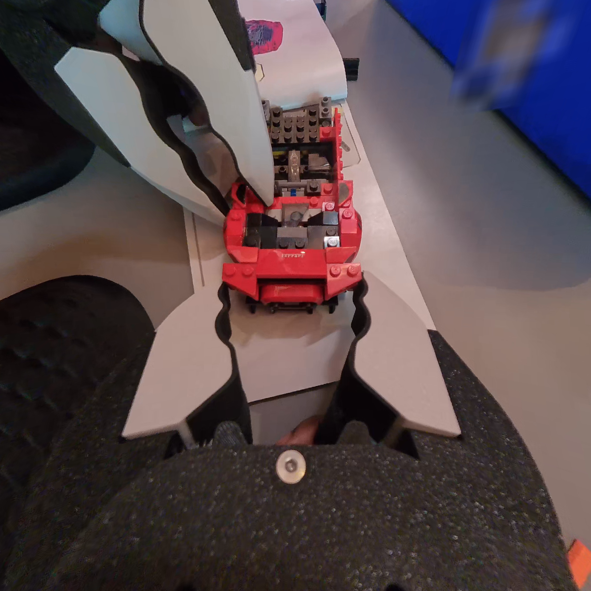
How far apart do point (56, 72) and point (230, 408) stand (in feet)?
0.493

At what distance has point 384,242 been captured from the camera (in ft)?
0.504

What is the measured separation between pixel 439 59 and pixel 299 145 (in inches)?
5.67

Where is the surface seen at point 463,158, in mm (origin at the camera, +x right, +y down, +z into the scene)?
(112, -92, 166)

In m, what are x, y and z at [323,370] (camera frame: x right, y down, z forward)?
(0.015, 0.041, 0.134)

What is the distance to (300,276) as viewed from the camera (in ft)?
0.378

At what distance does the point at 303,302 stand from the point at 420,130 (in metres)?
0.151

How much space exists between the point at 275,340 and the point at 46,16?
0.531 feet

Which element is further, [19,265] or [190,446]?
[19,265]

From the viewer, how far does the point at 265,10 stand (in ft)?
0.688

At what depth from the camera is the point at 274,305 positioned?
132 mm

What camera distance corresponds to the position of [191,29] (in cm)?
9.5

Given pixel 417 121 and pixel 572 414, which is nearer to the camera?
pixel 572 414

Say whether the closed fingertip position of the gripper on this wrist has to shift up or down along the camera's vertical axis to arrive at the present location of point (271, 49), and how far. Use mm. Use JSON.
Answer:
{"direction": "up", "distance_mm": 176}

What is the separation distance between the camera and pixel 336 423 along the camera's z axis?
0.125 metres

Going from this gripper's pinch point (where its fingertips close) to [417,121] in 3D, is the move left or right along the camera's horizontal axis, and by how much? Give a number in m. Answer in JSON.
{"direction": "right", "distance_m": 0.088}

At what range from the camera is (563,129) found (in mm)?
141

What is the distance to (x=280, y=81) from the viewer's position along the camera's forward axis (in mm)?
175

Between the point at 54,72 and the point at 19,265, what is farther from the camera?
the point at 19,265

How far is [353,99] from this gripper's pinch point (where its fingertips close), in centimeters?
14.8

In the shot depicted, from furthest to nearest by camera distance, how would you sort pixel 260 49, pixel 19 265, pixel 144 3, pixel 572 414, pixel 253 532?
pixel 260 49
pixel 19 265
pixel 572 414
pixel 144 3
pixel 253 532

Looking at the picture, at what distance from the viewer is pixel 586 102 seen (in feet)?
0.419

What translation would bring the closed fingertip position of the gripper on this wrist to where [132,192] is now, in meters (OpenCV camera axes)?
(-0.111, -0.061, 0.027)

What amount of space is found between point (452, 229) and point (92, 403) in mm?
188

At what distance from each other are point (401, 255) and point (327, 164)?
71mm

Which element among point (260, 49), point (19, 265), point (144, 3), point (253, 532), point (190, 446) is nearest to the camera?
point (253, 532)

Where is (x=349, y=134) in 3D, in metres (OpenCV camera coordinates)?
(0.038, -0.114, 0.176)
